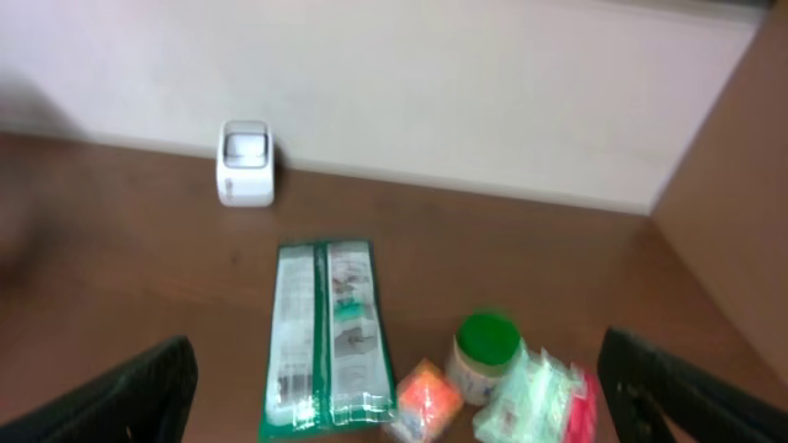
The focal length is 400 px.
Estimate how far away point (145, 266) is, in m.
0.54
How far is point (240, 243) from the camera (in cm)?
60.5
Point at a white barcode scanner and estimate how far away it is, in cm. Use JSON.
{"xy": [244, 151], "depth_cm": 67.4}
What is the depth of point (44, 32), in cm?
66.4
